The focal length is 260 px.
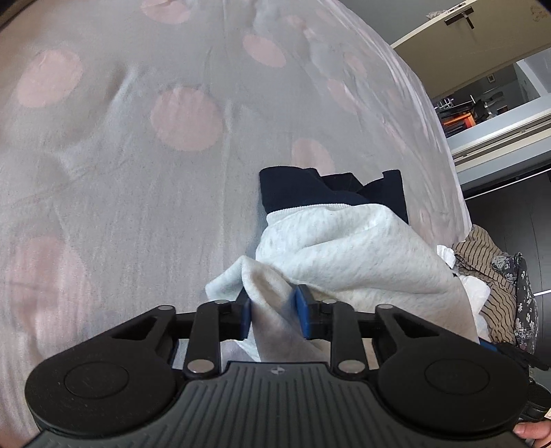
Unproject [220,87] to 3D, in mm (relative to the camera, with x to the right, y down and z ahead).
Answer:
(-60, -151, 237)

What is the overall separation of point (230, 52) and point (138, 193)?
213mm

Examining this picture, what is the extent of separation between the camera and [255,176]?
239 mm

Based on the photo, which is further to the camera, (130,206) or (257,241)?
(257,241)

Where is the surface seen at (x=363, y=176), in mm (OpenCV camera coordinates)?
(123, -77, 347)

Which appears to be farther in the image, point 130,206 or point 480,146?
point 480,146

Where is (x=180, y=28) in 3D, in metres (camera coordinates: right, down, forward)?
(-0.115, -0.242, 0.221)

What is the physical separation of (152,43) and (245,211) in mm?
214

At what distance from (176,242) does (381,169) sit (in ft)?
1.10

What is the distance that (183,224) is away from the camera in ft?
0.62

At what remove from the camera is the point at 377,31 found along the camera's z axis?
1255mm

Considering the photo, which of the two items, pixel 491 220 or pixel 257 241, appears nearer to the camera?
pixel 257 241

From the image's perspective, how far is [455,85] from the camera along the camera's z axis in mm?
1531

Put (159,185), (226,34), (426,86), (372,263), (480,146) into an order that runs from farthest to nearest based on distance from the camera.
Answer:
(480,146)
(426,86)
(226,34)
(159,185)
(372,263)

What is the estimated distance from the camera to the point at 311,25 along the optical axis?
41.3cm

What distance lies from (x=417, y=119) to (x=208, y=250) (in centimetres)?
70.7

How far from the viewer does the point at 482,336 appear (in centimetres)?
32.0

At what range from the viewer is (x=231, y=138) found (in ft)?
0.76

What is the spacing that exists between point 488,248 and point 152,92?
647mm

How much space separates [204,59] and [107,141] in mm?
150

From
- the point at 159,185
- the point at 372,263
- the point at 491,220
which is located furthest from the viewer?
the point at 491,220

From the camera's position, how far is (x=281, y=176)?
0.24 meters

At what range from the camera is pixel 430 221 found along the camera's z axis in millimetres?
473
